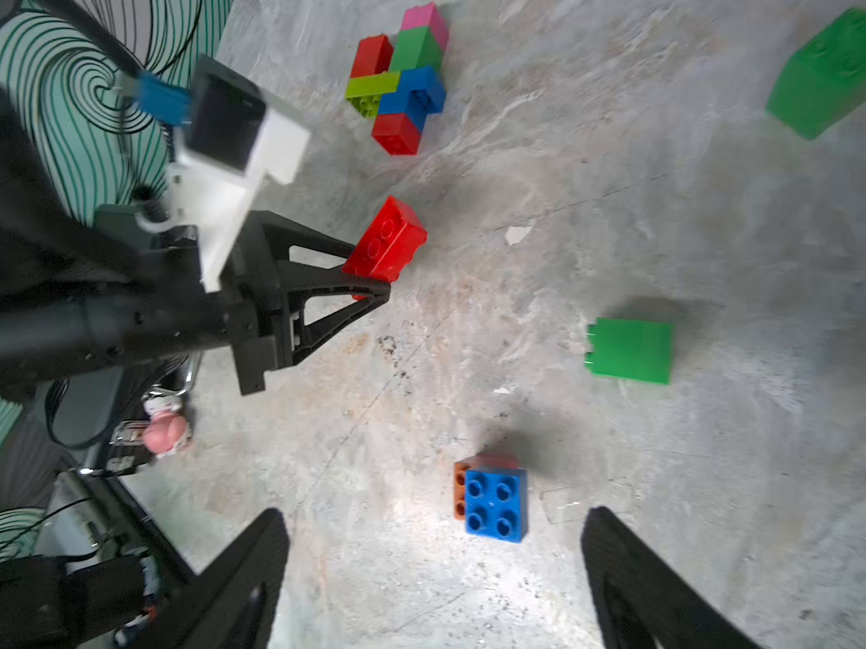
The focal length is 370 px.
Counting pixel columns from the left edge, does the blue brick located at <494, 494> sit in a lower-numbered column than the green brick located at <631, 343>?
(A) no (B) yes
B
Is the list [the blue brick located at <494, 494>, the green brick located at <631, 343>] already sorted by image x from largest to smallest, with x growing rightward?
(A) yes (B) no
B
